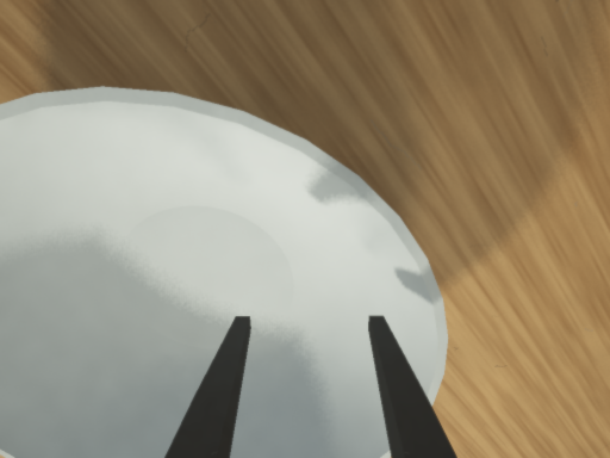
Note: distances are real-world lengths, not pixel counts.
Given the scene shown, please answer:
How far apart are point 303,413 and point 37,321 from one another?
0.384ft

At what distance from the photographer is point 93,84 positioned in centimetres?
13.0

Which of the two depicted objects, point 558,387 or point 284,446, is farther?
point 558,387

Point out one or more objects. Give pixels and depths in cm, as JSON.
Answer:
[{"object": "bowl", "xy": [170, 270], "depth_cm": 16.2}]

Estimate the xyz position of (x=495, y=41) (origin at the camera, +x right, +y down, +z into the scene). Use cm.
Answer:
(6.0, -5.9, 12.2)

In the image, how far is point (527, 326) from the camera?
0.587 feet

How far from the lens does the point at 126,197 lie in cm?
14.4

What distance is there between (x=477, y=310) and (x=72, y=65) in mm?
186

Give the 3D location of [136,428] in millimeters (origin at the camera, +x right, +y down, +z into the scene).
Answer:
(-76, 90, 175)

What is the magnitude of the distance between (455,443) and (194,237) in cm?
18.9

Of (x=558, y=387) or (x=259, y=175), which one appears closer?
(x=259, y=175)

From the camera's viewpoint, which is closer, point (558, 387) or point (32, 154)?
point (32, 154)

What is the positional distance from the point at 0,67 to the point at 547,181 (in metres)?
0.196

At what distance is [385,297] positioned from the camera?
0.447 ft

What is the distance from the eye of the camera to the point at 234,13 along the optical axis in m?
0.120

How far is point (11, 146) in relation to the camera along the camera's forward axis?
0.101 metres

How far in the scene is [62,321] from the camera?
16.1cm

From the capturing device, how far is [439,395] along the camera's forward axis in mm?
202
